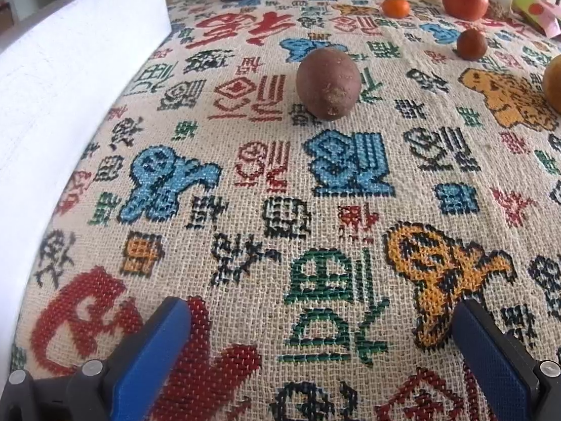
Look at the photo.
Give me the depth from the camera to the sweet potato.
The estimated depth of the sweet potato from the camera is 158mm.
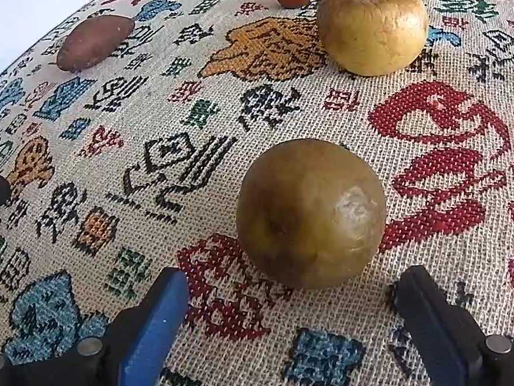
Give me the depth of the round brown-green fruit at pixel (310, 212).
The estimated depth of the round brown-green fruit at pixel (310, 212) from the camera is 98mm.
